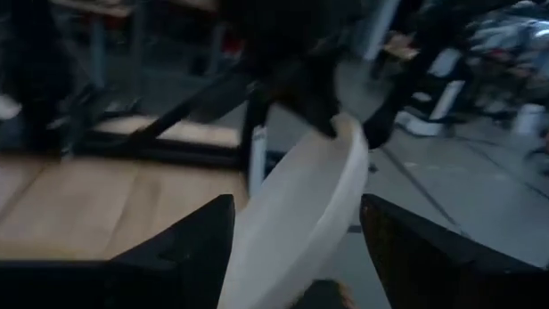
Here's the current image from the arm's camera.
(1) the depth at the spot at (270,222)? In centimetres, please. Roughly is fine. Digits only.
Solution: 28
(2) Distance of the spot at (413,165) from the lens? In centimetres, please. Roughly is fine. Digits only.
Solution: 295
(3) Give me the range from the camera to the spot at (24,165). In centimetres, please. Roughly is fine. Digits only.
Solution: 46
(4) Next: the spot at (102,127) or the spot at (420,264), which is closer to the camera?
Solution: spot at (420,264)
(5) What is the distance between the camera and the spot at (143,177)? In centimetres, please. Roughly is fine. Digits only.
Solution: 51
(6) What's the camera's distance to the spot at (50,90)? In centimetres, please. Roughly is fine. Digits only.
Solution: 45
